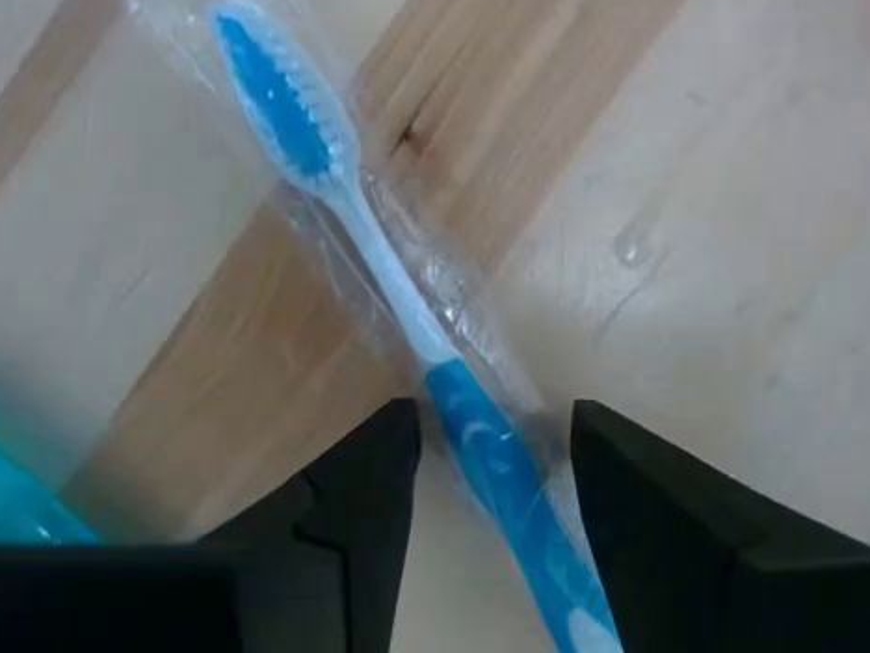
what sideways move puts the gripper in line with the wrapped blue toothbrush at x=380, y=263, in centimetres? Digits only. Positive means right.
-1.9
